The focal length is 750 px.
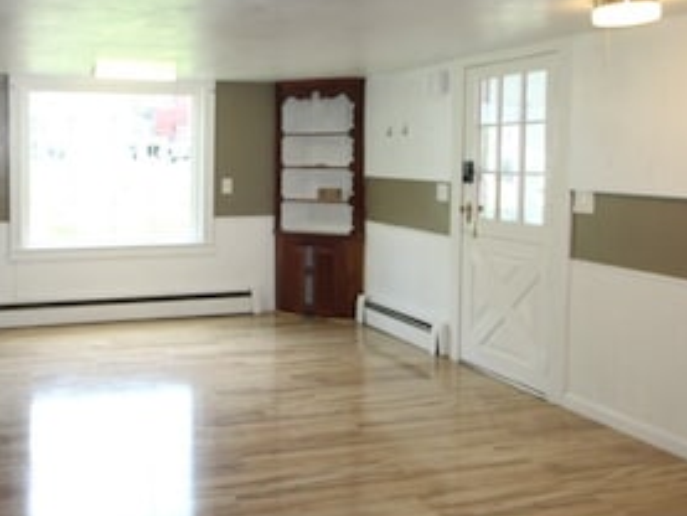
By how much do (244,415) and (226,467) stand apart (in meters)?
0.69

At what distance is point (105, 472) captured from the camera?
10.9 ft

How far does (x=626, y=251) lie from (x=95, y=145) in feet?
13.0

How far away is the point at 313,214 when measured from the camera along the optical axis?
22.3 ft

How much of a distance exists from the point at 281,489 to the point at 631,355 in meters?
2.03

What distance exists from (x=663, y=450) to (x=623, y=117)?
1.65 metres

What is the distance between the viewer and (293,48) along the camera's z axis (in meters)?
4.56

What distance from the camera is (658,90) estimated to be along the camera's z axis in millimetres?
4038

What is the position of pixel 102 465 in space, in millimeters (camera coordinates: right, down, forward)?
(-1111, 957, 3375)

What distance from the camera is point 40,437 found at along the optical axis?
3605mm

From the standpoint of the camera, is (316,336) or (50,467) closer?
(50,467)

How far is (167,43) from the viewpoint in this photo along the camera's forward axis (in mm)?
4083

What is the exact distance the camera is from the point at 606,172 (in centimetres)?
434

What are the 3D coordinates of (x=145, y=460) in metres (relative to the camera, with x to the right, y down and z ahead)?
(-0.94, 0.95, 3.48)

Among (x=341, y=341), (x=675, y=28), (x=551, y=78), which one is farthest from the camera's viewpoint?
(x=341, y=341)

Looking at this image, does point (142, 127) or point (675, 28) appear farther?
point (142, 127)

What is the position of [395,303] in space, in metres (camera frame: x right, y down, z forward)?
(0.37, 0.35, 6.27)

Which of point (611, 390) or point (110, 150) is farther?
point (110, 150)

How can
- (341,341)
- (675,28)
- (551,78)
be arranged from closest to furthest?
1. (675,28)
2. (551,78)
3. (341,341)

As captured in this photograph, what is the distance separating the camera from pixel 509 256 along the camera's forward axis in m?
5.09

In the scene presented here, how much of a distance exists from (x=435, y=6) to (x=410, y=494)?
2.11 metres

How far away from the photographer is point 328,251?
663cm

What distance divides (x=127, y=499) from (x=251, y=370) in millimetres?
1971
